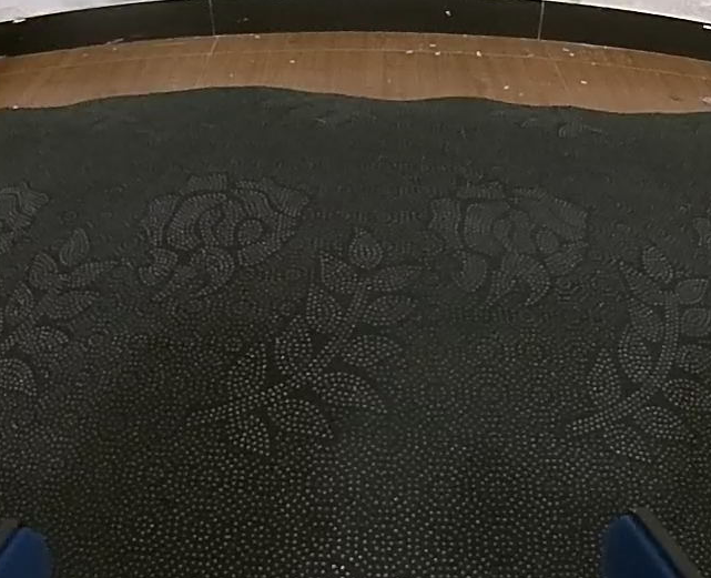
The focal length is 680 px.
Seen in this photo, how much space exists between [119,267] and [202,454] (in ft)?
0.428

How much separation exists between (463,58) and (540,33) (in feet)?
0.819

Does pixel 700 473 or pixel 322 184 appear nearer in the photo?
pixel 700 473

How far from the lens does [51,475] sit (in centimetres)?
26.5

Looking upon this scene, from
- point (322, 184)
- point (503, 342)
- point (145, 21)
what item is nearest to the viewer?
point (503, 342)

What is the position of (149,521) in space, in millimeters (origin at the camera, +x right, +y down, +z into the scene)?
(-82, 92, 251)

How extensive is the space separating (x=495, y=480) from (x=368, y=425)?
59 mm

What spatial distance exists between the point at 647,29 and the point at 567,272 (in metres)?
1.483

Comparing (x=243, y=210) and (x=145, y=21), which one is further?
(x=145, y=21)

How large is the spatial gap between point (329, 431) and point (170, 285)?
12.2cm

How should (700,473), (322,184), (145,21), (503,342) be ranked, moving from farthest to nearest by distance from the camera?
(145,21)
(322,184)
(503,342)
(700,473)

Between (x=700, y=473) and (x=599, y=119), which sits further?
(x=599, y=119)

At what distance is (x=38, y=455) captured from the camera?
271 millimetres

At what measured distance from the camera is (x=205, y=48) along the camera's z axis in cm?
153.9

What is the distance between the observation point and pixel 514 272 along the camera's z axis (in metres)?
0.352

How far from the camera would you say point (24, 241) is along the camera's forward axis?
0.371m

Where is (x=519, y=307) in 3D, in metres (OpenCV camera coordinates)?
(0.082, 0.009, 0.334)

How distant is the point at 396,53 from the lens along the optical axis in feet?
4.923

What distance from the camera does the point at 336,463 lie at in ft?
0.895

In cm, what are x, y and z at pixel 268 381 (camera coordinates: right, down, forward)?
(-3.9, 4.1, 30.2)

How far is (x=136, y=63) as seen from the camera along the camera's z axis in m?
1.505

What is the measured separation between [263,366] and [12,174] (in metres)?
0.252

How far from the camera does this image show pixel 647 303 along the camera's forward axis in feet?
1.105
